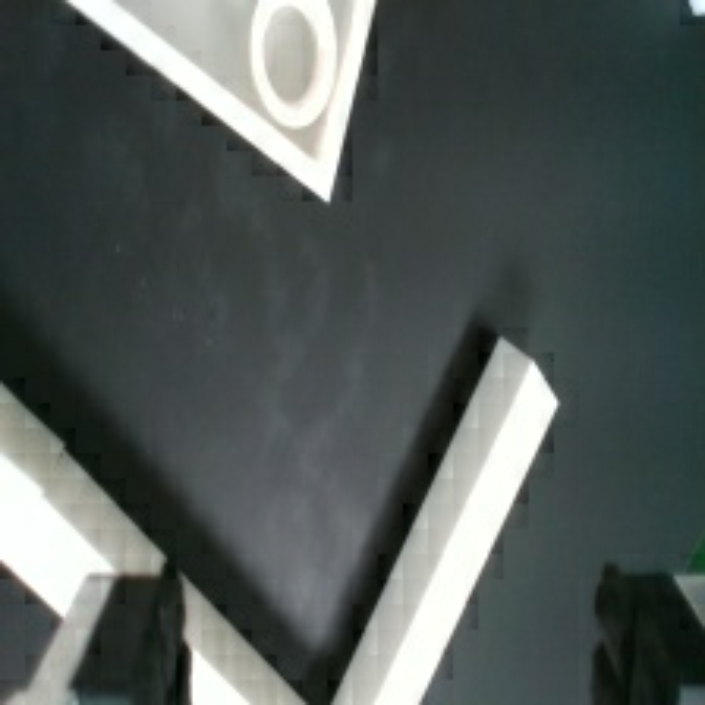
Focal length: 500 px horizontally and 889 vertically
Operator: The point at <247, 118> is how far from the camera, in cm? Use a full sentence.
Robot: As far as I can tell, the point at <247, 118> is 18.5 cm from the camera.
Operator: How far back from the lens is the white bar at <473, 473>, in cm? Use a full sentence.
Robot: Seen from the camera, the white bar at <473, 473> lies at a depth of 24.0 cm.
